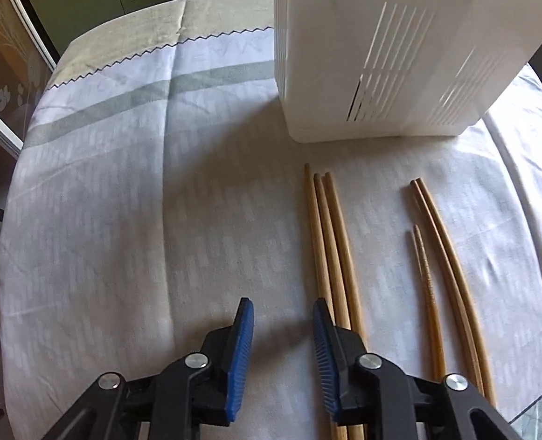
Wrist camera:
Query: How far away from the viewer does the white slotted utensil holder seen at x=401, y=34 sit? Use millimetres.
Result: The white slotted utensil holder seen at x=401, y=34 sits about 89 millimetres away.
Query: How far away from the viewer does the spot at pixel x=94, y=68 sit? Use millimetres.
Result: The spot at pixel x=94, y=68 sits about 205 millimetres away.
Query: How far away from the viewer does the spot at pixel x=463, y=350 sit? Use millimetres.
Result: The spot at pixel x=463, y=350 sits about 119 millimetres away.
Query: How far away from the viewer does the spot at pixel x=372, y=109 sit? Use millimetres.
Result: The spot at pixel x=372, y=109 sits about 136 millimetres away.
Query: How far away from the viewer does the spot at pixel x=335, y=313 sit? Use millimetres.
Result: The spot at pixel x=335, y=313 sits about 129 millimetres away.
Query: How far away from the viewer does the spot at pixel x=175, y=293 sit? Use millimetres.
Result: The spot at pixel x=175, y=293 sits about 134 millimetres away.
